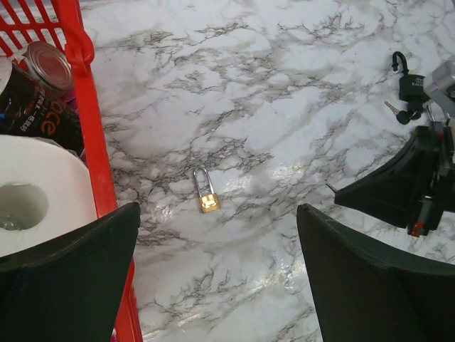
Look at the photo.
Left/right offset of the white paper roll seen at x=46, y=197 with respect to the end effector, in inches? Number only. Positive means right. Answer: -5.0
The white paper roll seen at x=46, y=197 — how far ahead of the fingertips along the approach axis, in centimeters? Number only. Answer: 3.5
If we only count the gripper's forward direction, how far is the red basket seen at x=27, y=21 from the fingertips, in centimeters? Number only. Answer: 27.6
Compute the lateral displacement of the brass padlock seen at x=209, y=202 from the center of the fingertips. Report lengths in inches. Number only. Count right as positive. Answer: -1.0
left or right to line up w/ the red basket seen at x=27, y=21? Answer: left
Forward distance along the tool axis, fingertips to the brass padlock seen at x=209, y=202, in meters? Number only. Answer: 0.170
